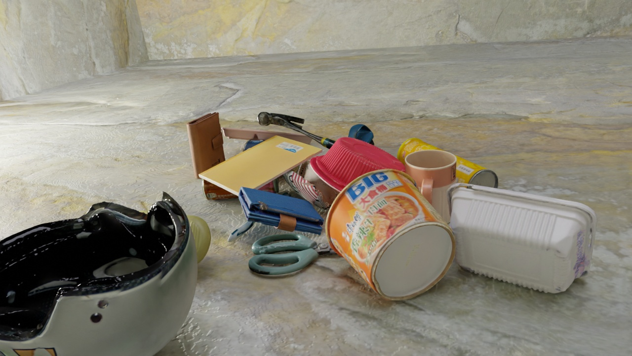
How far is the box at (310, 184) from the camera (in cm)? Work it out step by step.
Opposite edges: (290, 170), (327, 209)
Physical span parallel to the image plane ~ 10.3 cm
Span in pixels = sqrt((327 - 290)**2 + (209 - 170)**2) = 54 px
Focal length ~ 450 px
Depth = focal length * physical span / span in pixels = 450 * 10.3 / 54 = 85.8 cm
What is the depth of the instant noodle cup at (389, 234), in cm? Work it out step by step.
Opposite edges: (345, 187), (439, 280)
Physical span parallel to the image plane ~ 17.4 cm
Span in pixels = sqrt((439 - 345)**2 + (280 - 187)**2) = 132 px
Depth = focal length * physical span / span in pixels = 450 * 17.4 / 132 = 59.3 cm
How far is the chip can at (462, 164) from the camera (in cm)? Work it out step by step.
Opposite edges: (399, 147), (498, 180)
Physical span parallel to the image plane ~ 19.8 cm
Span in pixels = sqrt((498 - 399)**2 + (180 - 147)**2) = 104 px
Depth = focal length * physical span / span in pixels = 450 * 19.8 / 104 = 85.7 cm
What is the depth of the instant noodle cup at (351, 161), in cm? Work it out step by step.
Opposite edges: (310, 160), (404, 170)
Physical span parallel to the image plane ~ 17.0 cm
Span in pixels = sqrt((404 - 310)**2 + (170 - 160)**2) = 95 px
Depth = focal length * physical span / span in pixels = 450 * 17.0 / 95 = 80.5 cm
